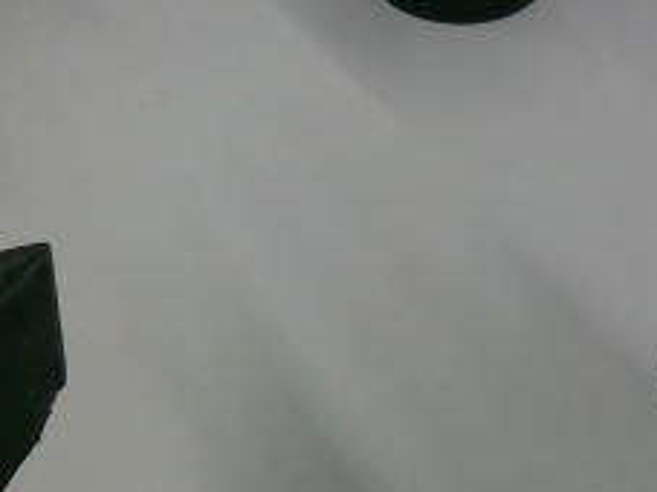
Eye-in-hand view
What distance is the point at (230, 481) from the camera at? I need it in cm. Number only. 17.5
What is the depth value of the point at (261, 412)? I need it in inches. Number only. 7.3
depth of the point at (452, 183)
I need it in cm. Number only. 22.7
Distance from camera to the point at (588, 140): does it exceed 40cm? No.
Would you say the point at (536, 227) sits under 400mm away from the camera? Yes.
